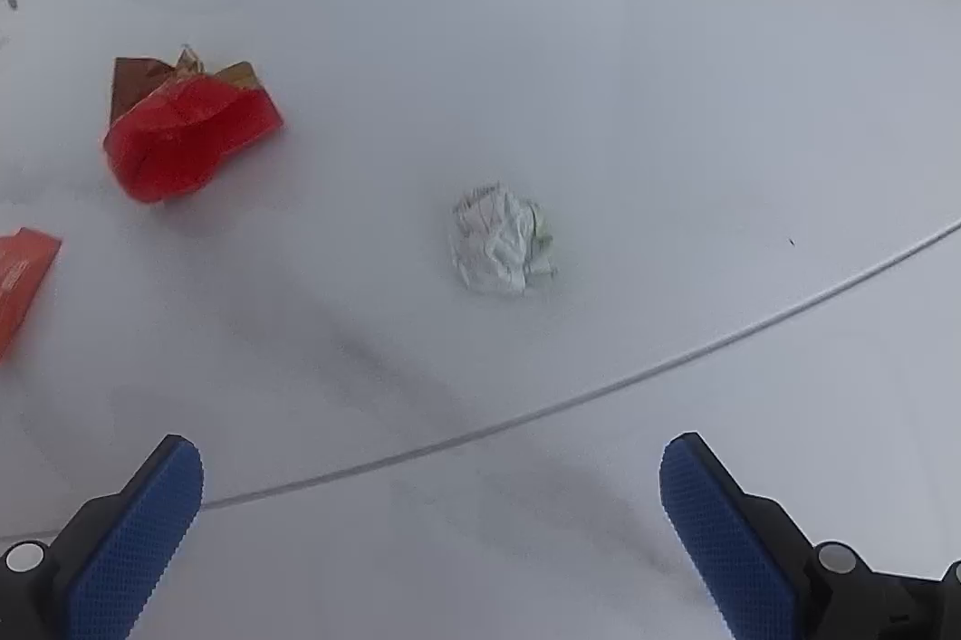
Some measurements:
Query: When handing tools across in bottom-to-top image order, which of the white paper ball or the red wrapper passes over last?
Result: the red wrapper
Query: In image pixels, stepping by dx = x of the white paper ball minus x of the orange sachet at (11, 277) moves you which way, right or left?
Result: right
Query: After a quarter turn to the right, which edge would the red wrapper be closer to, the top or bottom?
Result: top
Query: Spin the picture half a turn in its own plane. Which side of the white paper ball is the red wrapper on then, right or left?
Result: right
